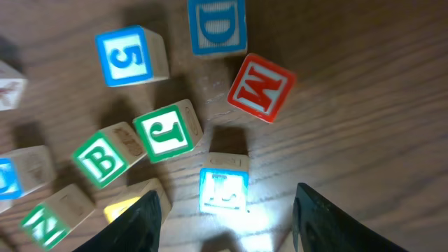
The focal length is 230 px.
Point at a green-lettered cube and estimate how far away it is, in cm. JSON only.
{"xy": [169, 129], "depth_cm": 13.7}
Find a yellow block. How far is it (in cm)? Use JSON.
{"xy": [113, 211], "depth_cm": 15.2}
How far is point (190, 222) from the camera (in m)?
0.182
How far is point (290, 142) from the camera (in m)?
0.161
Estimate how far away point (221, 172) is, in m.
0.138
